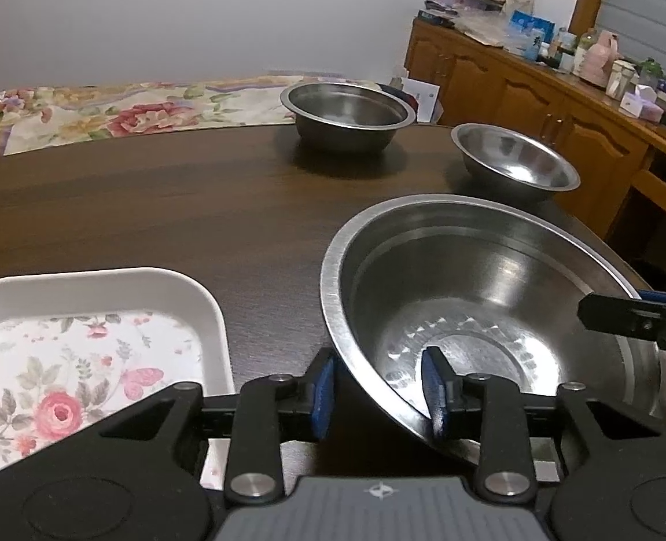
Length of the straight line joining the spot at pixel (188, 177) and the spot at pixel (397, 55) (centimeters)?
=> About 218.6 centimeters apart.
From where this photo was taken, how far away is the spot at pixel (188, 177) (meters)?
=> 0.329 meters or so.
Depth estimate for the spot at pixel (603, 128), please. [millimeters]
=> It's 1132 millimeters away.
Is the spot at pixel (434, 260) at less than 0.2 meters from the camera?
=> No
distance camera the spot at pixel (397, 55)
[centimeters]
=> The depth is 216.3 centimeters.
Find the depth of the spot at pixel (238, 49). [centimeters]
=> Somewhere near 187.3 centimeters.
